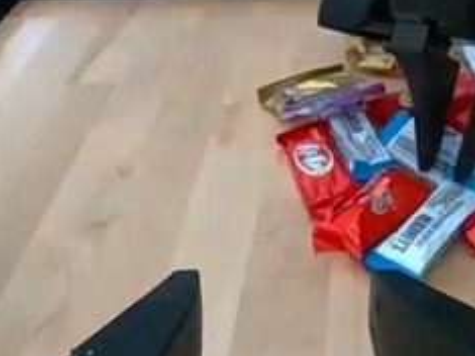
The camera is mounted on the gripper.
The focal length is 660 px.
* **the candy seen at (366, 219) maximum length:** 7.2 cm.
* **depth reading for the candy seen at (366, 219):** 37.2 cm.
* **width (the candy seen at (366, 219)):** 2.9 cm.
